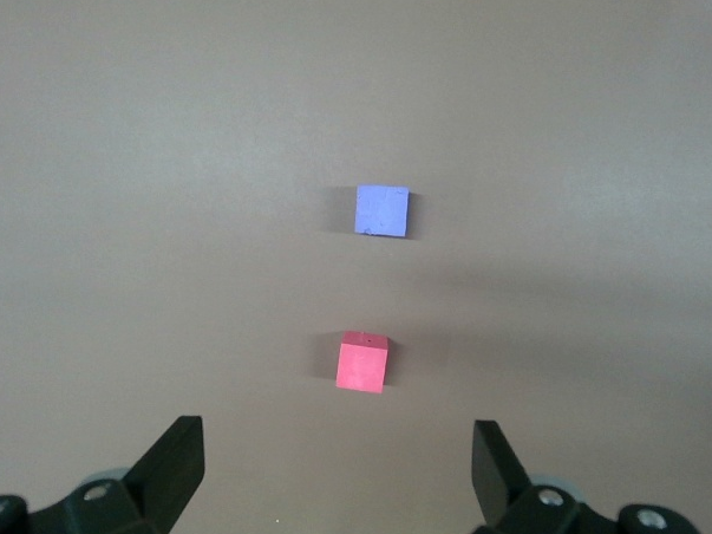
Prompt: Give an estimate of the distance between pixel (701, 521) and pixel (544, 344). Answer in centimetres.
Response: Roughly 35.8 cm.

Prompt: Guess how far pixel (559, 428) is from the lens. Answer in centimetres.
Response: About 63.8 cm from the camera.

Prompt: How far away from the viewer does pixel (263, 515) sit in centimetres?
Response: Somewhere near 67.5 cm.

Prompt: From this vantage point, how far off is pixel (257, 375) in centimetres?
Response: 64.8 cm from the camera.

